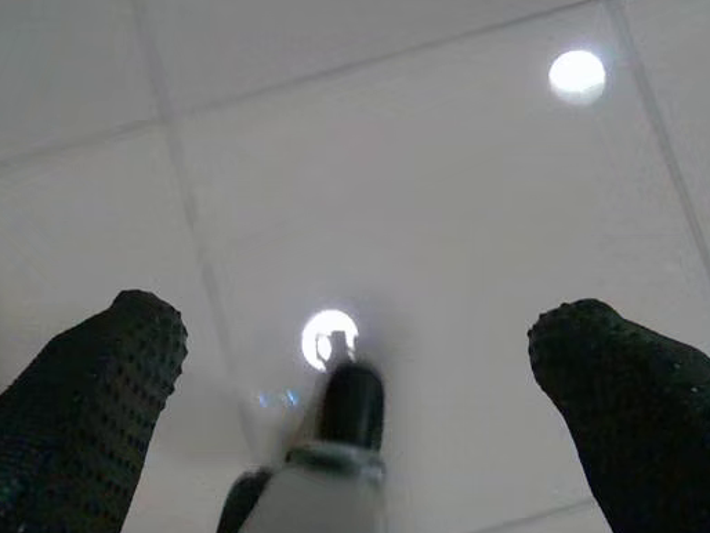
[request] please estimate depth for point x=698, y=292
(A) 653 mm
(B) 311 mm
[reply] A
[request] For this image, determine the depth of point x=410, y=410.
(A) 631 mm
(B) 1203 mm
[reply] A
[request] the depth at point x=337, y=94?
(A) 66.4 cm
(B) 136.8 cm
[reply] A
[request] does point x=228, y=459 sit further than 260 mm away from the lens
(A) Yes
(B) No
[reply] A
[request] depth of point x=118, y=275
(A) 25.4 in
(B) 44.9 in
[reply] A
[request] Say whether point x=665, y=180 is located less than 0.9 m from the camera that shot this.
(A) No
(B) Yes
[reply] B
